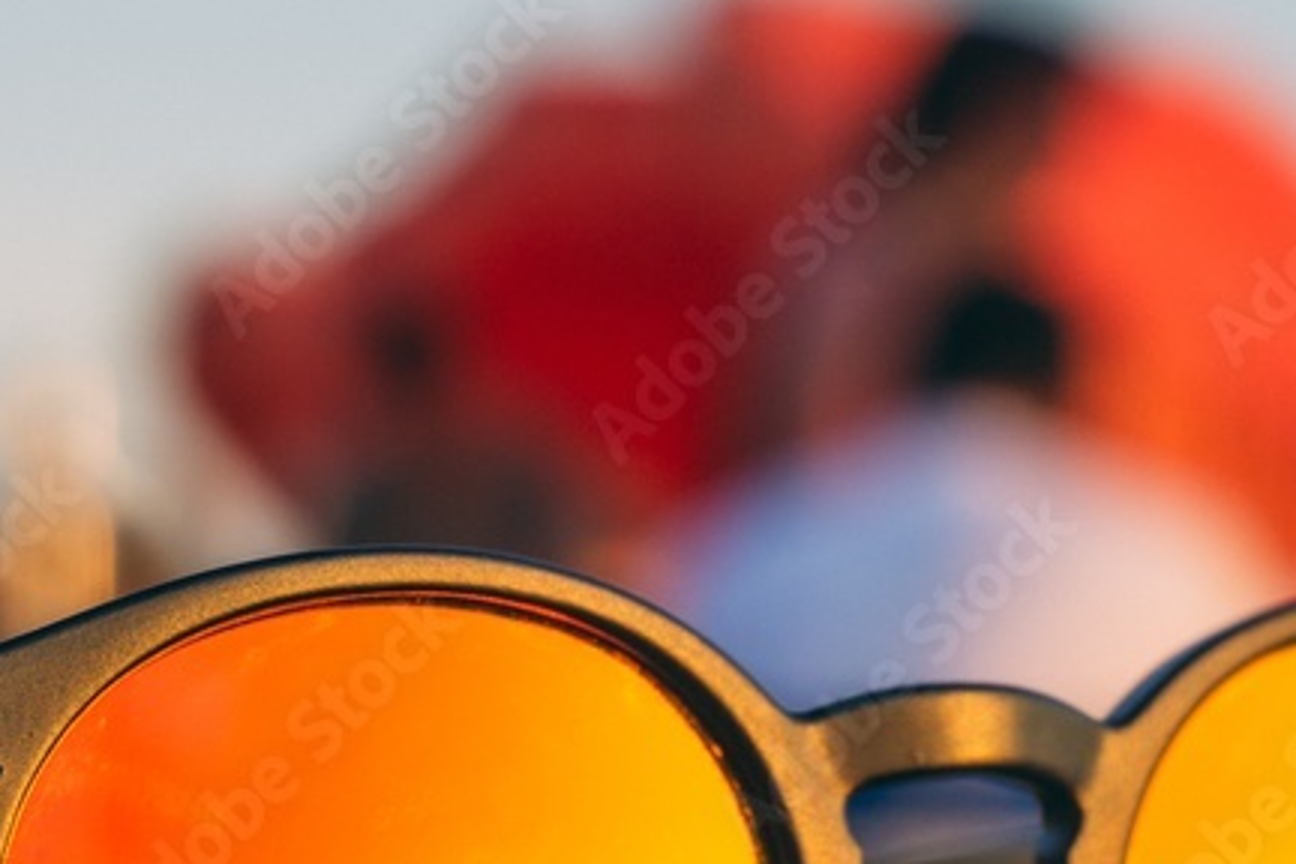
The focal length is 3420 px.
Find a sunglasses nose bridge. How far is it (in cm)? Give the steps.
Location: (961, 736)
Edges: (811, 727), (1099, 742)
Size in pixels = sqrt((1099 - 811)**2 + (742 - 727)**2) = 288 px
Real size ~ 1.7 cm
Distance from the camera = focal length * real size / size in pixels = 3420 * 1.7 / 288 = 20.2 cm
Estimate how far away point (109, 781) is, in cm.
18.4
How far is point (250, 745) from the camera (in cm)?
18.8
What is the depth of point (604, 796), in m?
0.194
